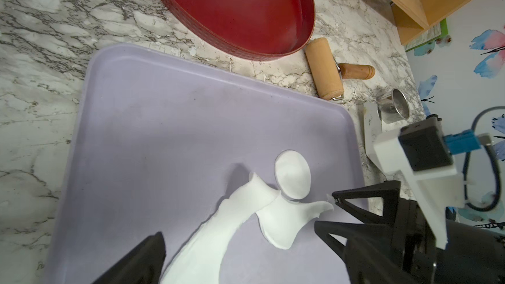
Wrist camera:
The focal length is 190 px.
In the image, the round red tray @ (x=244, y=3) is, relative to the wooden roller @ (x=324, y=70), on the left.
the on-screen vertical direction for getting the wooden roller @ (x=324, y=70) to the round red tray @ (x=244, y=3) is up
